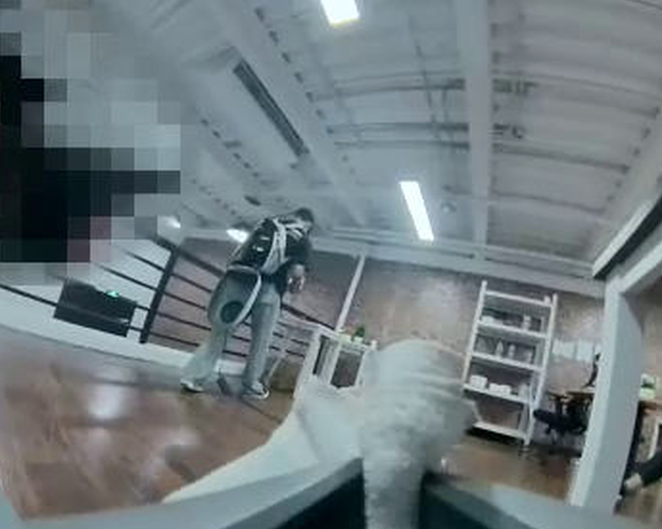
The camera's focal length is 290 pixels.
Would you say the spot at <503, 420> lies more than 7 m from where the camera is? True or false?
Answer:
false
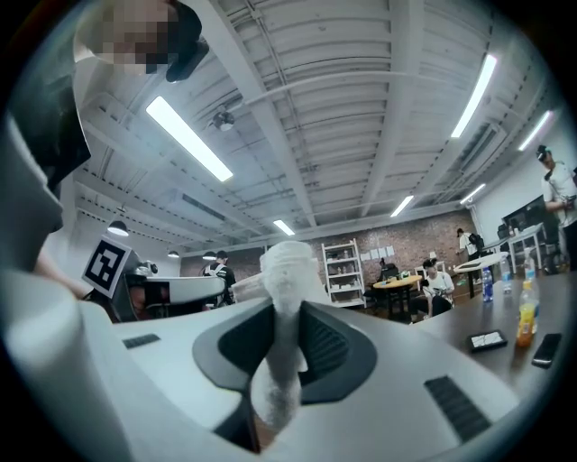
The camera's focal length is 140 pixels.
Would you say the spot at <278, 201> lies more than 8 m from where the camera is? True or false?
Answer:
false
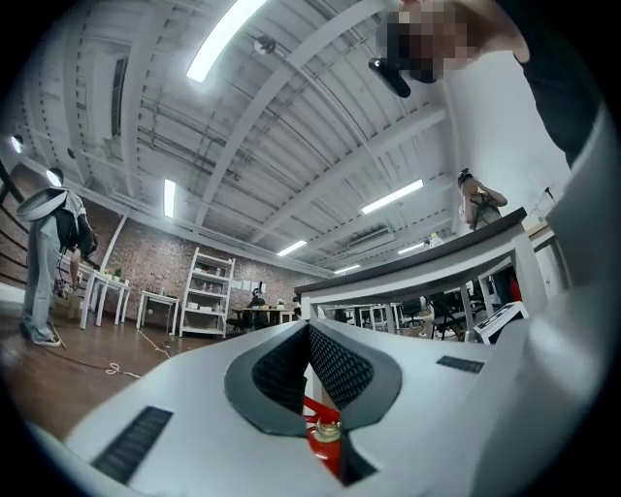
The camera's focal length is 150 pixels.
Would you say the spot at <414, 228> lies more than 3 m from where the camera is? True or false?
Answer:
true
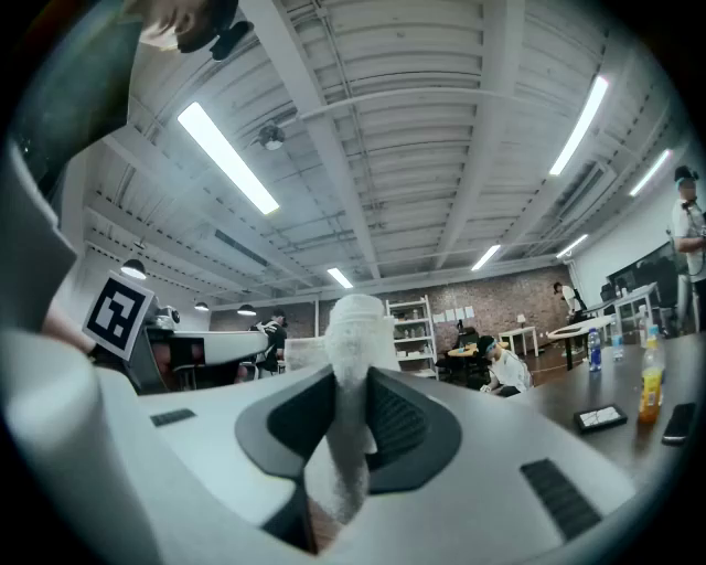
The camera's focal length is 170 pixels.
Would you say the spot at <330, 144> lies more than 0.7 m from where the camera is? True or false?
Answer:
true
